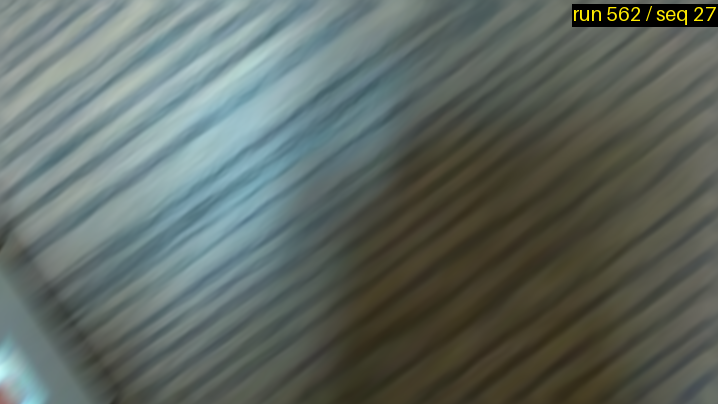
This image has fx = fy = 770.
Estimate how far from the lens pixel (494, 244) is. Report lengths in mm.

124 millimeters

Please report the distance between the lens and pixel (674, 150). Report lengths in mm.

123 millimeters

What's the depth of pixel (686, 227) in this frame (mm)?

123 millimeters

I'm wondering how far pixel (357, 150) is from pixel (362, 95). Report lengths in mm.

9 millimeters

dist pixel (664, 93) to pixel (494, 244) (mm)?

36 millimeters

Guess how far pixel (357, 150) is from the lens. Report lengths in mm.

125 millimeters

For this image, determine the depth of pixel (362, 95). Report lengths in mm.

125 millimeters

